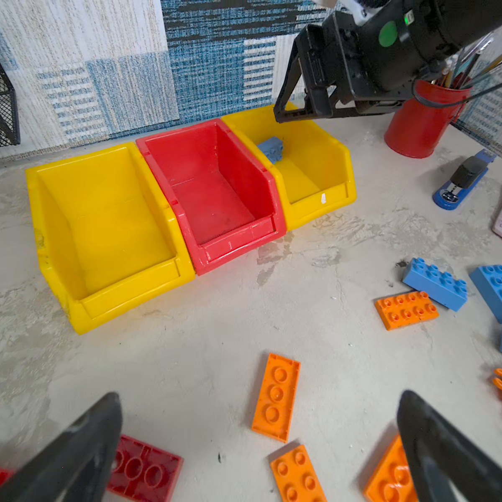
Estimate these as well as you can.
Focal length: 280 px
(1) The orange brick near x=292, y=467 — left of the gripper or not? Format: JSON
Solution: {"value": false}
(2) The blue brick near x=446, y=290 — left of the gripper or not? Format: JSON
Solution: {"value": false}
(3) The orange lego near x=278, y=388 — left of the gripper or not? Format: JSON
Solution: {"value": false}
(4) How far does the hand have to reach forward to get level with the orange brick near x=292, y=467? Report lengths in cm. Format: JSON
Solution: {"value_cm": 7}
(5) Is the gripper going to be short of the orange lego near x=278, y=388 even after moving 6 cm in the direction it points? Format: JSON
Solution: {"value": true}
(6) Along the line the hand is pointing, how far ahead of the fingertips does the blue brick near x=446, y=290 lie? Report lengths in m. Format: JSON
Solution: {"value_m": 0.20}
